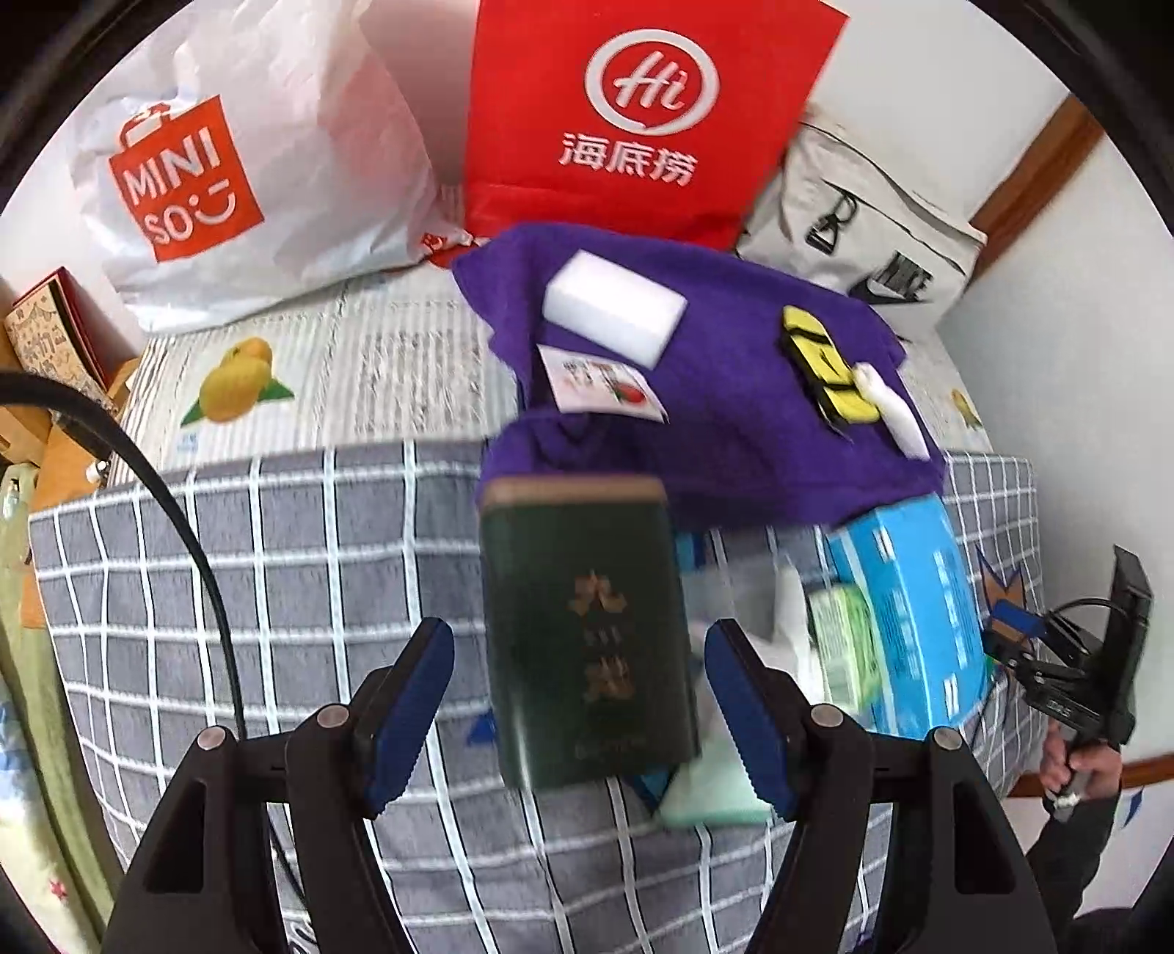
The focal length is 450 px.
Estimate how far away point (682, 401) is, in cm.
27.7
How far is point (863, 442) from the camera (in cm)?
30.8
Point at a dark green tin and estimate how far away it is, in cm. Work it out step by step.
Location: (588, 632)
Edges: (486, 639), (685, 618)
Size in pixels = √((685 - 486)² + (639 - 618)²) = 200 px
Actual size ≈ 7.7 cm
Distance = focal length × actual size / size in pixels = 450 × 7.7 / 200 = 17.3 cm
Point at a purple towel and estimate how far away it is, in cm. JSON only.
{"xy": [734, 412], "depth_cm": 28.5}
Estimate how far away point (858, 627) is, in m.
0.211
